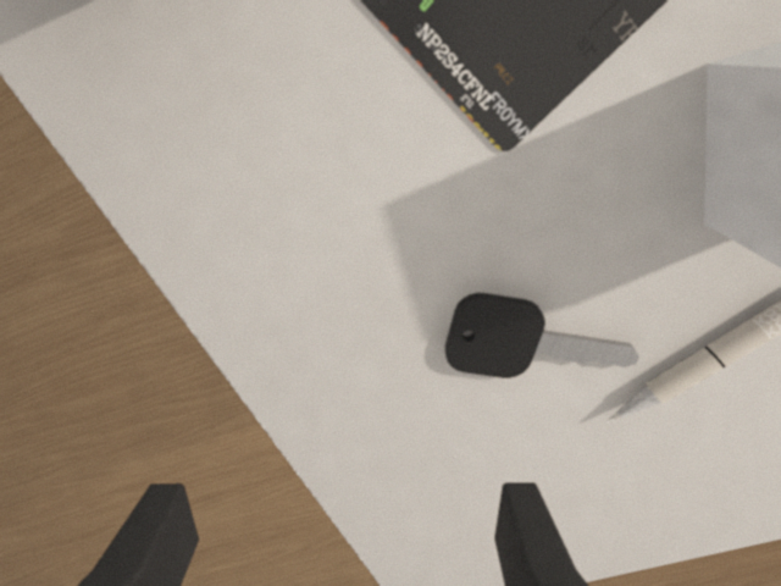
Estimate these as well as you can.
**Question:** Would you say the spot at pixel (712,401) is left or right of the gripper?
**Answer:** right

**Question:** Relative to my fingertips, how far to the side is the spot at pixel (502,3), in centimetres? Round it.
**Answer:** right: 3 cm

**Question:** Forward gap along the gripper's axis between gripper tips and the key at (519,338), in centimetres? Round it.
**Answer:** 4 cm

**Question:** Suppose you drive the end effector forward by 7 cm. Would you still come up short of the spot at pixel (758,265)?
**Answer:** nope

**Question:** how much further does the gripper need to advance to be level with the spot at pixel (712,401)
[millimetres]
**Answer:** 48 mm

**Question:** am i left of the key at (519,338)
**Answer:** yep

